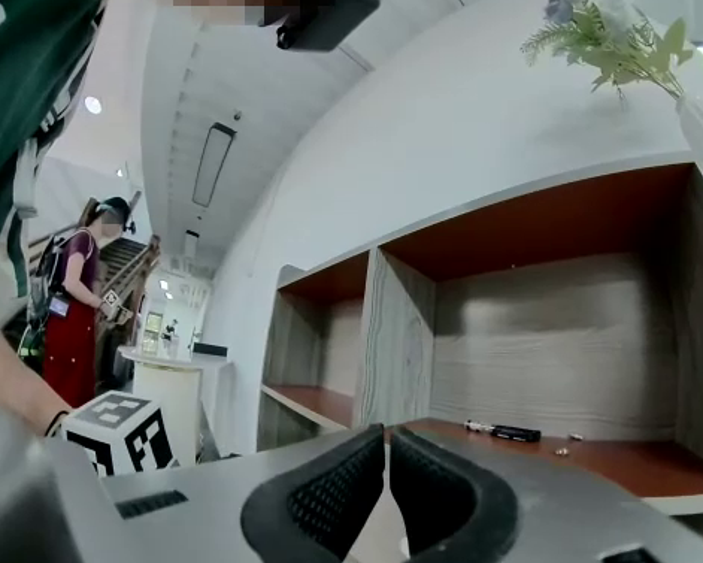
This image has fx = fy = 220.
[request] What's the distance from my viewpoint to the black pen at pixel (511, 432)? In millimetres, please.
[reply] It's roughly 165 millimetres from the lens.
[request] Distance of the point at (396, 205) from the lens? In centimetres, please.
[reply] About 52.3 centimetres.
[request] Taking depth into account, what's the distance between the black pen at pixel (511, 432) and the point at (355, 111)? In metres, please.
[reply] Best guess: 1.422 metres.
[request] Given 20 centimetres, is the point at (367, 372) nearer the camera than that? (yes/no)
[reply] No.
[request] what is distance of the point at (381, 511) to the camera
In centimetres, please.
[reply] Approximately 24.7 centimetres.
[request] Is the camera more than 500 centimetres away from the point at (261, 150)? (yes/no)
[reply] No.
